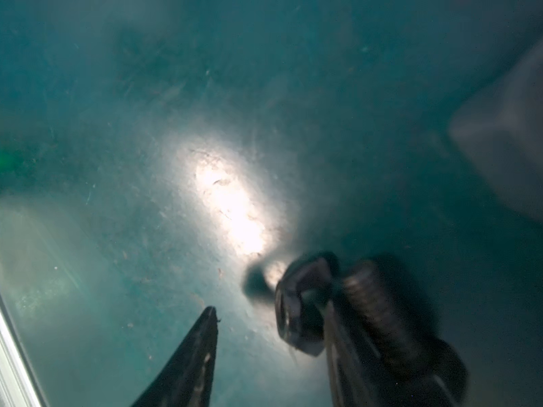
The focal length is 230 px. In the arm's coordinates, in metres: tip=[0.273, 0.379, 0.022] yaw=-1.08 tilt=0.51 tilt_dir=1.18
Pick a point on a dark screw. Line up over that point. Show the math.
Dark screw: at (377, 309)
Where the gripper would land: (276, 325)
Error right in the picture ≈ 0.037 m
Error up in the picture ≈ 0.018 m
Picture right, in the arm's axes = (cos(yaw), sin(yaw)) = (cos(-1.08), sin(-1.08)) = (0.471, -0.882)
Picture up, in the arm's axes = (-sin(yaw), cos(yaw)) = (0.882, 0.471)
Move = error right × picture right + error up × picture up = 0.037 × (0.471, -0.882) + 0.018 × (0.882, 0.471) = (0.033, -0.024) m
New position = tip + move = (0.273, 0.379) + (0.033, -0.024) = (0.306, 0.355) m
Length of the move = √(0.033² + (-0.024)²) = 0.041 m
Lined up already (within 0.02 m)? 0.041 ≥ 0.02, so no
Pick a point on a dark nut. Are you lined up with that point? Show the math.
Dark nut: at (299, 314)
Where the gripper would land: (276, 325)
Error right in the picture ≈ 0.009 m
Error up in the picture ≈ 0.006 m
Picture right, in the arm's axes = (cos(yaw), sin(yaw)) = (cos(-1.08), sin(-1.08)) = (0.471, -0.882)
Picture up, in the arm's axes = (-sin(yaw), cos(yaw)) = (0.882, 0.471)
Move = error right × picture right + error up × picture up = 0.009 × (0.471, -0.882) + 0.006 × (0.882, 0.471) = (0.010, -0.005) m
New position = tip + move = (0.273, 0.379) + (0.010, -0.005) = (0.283, 0.374) m
Length of the move = √(0.010² + (-0.005)²) = 0.011 m
Lined up (within 0.02 m)? 0.011 < 0.02, so yes
